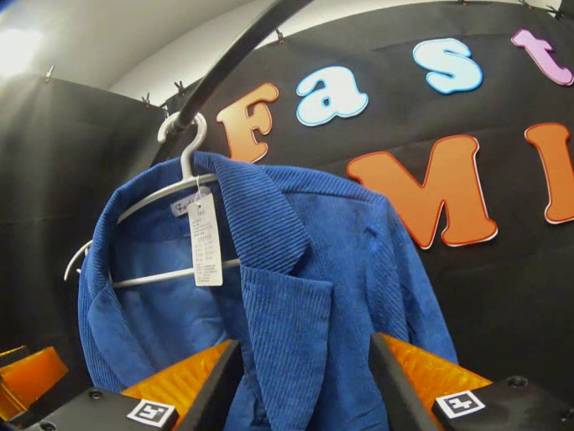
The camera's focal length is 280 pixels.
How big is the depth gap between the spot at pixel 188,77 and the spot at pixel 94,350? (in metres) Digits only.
1.186
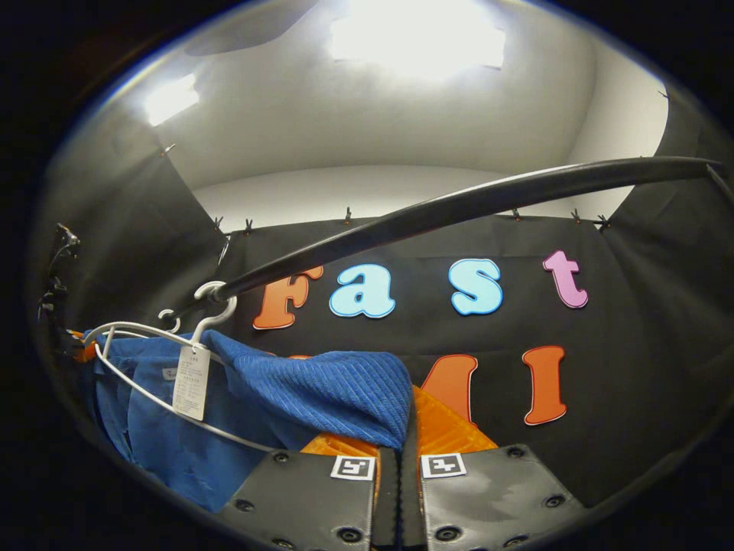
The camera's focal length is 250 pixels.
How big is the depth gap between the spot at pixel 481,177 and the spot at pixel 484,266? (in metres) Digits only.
0.981
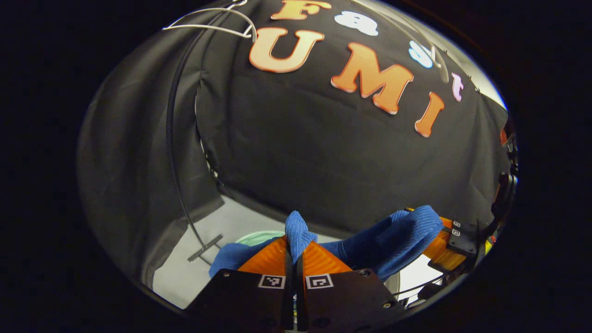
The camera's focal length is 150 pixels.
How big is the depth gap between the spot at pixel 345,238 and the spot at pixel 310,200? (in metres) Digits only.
0.147
